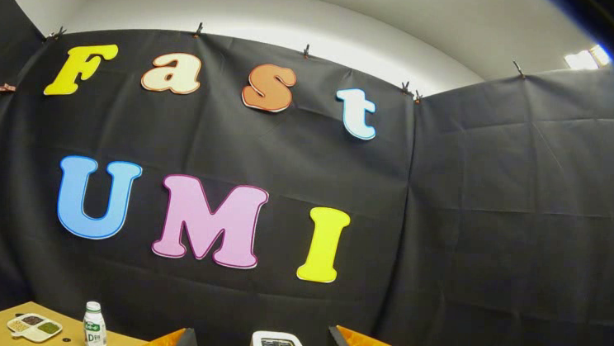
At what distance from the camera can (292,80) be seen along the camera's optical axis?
120.6cm

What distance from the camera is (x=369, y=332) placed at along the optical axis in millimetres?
981

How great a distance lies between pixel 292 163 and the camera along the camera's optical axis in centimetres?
107.5

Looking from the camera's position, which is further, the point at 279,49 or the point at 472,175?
the point at 279,49

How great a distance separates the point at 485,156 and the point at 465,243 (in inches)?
16.73

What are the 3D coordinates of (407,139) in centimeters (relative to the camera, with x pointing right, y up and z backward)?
(53.9, 21.8, -135.3)

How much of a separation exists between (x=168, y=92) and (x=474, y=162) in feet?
4.400

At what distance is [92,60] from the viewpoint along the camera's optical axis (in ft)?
2.669

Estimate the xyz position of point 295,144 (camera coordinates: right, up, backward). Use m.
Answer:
(-0.047, 0.138, -1.107)

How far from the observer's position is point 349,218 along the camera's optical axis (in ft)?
3.566

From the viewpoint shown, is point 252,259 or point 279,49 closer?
point 252,259

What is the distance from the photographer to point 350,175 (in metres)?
1.149

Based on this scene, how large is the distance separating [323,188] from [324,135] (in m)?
0.277

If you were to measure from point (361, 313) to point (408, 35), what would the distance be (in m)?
2.250

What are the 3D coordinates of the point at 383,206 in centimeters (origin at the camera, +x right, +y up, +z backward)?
(34.9, -15.8, -116.4)

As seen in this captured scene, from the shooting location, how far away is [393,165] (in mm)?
1255

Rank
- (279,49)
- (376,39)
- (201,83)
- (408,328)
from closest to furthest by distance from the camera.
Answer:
(408,328), (201,83), (279,49), (376,39)

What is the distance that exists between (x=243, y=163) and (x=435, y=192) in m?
0.857

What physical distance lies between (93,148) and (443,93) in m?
1.711

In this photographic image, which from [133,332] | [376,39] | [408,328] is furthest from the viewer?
[376,39]

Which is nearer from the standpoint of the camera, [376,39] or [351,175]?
[351,175]

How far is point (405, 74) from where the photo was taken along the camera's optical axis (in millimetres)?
1649

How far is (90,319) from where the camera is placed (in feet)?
1.281
